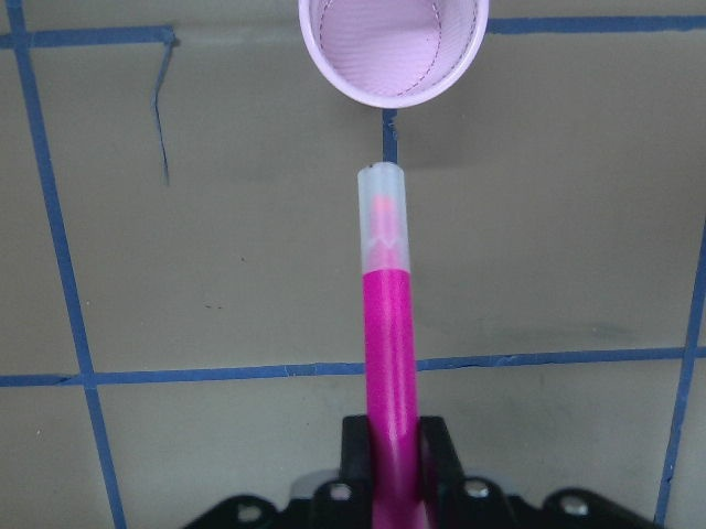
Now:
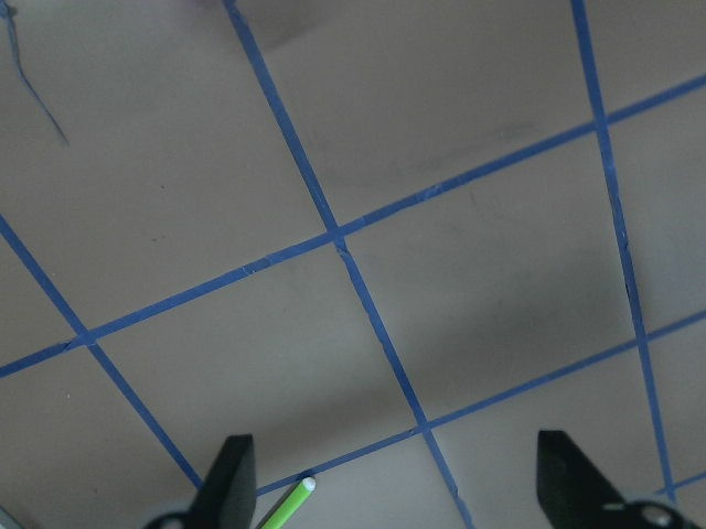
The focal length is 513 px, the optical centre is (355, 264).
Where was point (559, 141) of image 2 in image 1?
[645, 356]
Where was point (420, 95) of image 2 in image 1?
[533, 266]
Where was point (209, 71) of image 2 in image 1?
[341, 169]
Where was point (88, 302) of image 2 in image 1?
[109, 344]
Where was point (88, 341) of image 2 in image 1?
[89, 383]
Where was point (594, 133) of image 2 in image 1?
[679, 360]
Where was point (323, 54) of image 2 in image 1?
[457, 195]
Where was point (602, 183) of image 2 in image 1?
[670, 410]
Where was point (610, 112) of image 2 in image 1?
[700, 347]
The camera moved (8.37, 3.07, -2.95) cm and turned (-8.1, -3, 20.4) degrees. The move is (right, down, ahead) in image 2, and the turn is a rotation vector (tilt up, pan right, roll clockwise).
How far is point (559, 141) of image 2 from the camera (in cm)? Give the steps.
Match in image 1: (645, 356)
Lens distortion: small
With the camera's turn undone = (645, 356) rotated by (8.1, 3, -20.4) degrees = (682, 171)
Shift in x = 682 - 559 = 123 px
Pixels from centre = 682 - 355 = 327 px
Depth = (focal length * move right - pixels from centre * move ahead) / shift = (513 * 8.37 - 327 * (-2.95)) / 123 = (4293.81 - (-964.65)) / 123 = 5258.46 / 123 = 42.8 cm
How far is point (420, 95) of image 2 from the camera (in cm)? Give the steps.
Match in image 1: (533, 266)
Lens distortion: small
With the camera's turn undone = (533, 266) rotated by (8.1, 3, -20.4) degrees = (543, 124)
Shift in x = 543 - 420 = 123 px
Pixels from centre = 543 - 355 = 188 px
Depth = (focal length * move right - pixels from centre * move ahead) / shift = (513 * 8.37 - 188 * (-2.95)) / 123 = (4293.81 - (-554.6)) / 123 = 4848.41 / 123 = 39.4 cm
